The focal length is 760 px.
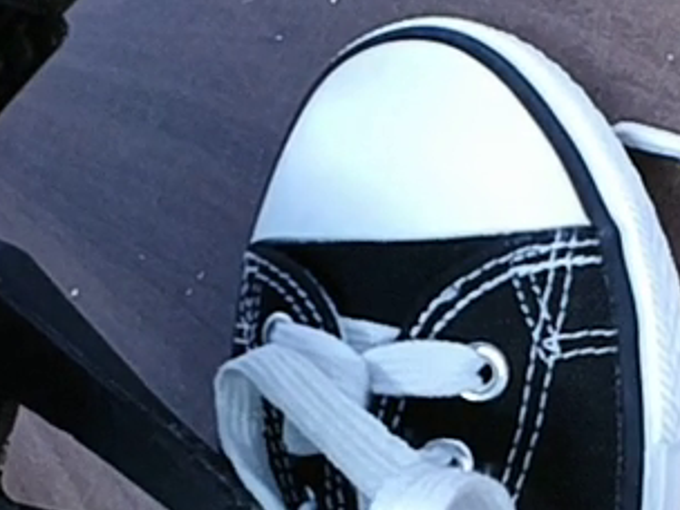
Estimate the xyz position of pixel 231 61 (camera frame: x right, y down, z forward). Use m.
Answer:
(-0.035, -0.063, 0.241)

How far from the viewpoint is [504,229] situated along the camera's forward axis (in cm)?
12.4

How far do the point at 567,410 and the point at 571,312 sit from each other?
1.6 cm

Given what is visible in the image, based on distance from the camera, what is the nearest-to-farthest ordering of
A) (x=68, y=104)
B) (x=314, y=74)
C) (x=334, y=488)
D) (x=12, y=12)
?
1. (x=12, y=12)
2. (x=334, y=488)
3. (x=314, y=74)
4. (x=68, y=104)

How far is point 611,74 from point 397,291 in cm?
8.0

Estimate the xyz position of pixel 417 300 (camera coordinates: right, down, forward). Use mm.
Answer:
(13, 8, 126)

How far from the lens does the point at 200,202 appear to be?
0.223 m

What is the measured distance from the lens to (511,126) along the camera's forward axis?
0.131 meters

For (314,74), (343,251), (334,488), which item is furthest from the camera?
(314,74)

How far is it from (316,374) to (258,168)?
0.107 metres

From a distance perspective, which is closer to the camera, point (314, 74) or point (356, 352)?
point (356, 352)

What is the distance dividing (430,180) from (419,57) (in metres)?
0.028

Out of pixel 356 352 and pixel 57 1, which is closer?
pixel 57 1

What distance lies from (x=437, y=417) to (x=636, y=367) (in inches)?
1.31

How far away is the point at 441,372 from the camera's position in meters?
0.120

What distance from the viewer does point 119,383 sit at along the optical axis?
0.120 meters

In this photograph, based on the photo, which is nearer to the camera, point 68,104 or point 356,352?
point 356,352

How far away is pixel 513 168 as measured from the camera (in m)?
0.128

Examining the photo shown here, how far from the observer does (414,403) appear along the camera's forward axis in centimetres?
12.3

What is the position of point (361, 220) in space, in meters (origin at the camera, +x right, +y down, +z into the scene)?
(0.004, -0.006, 0.137)

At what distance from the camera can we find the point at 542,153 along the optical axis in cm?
12.8

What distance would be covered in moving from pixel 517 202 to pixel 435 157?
0.70 inches

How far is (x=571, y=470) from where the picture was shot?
4.34 inches
